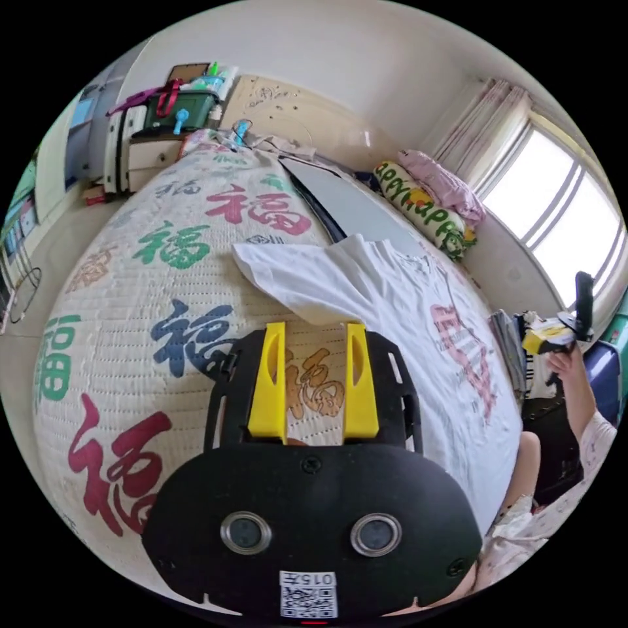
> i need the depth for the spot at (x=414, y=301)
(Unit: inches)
14.7
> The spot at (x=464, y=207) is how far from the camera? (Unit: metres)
1.044
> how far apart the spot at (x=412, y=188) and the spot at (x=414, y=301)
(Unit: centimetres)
164.2
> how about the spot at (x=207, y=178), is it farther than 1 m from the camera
no
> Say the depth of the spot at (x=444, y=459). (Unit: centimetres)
18.1
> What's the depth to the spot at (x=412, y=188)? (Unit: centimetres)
130.0
